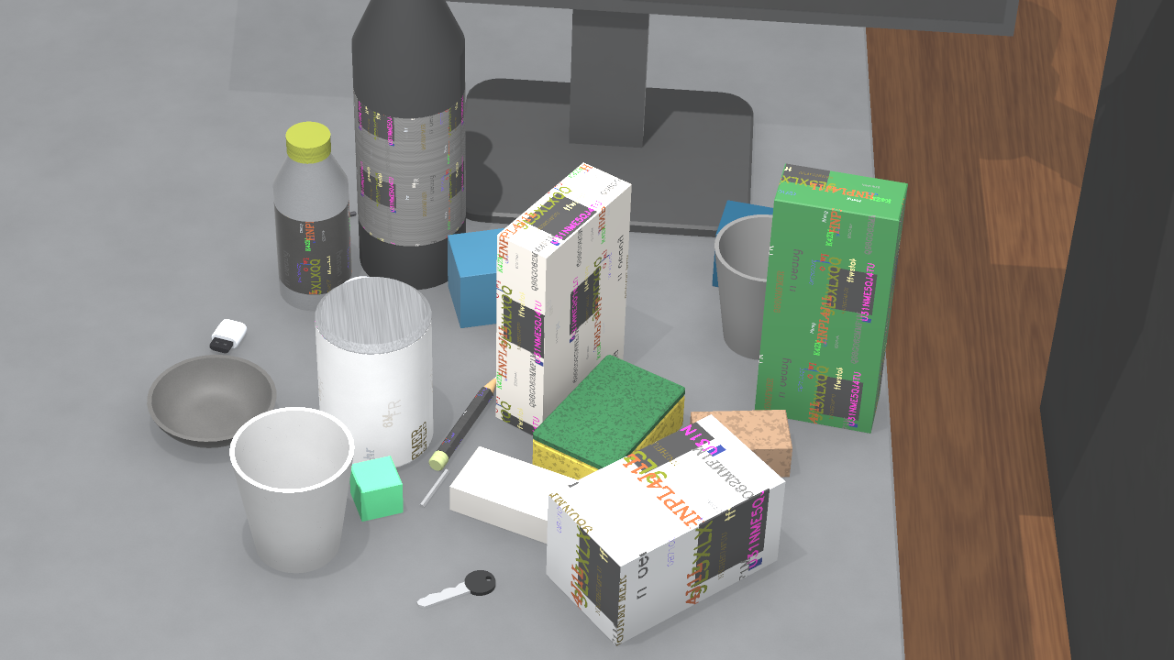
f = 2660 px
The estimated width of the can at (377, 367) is 0.07m.
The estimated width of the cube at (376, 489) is 0.03m.
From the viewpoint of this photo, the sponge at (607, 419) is 1.73m away.
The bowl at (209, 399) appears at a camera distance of 1.77m.
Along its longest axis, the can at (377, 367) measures 0.12m.
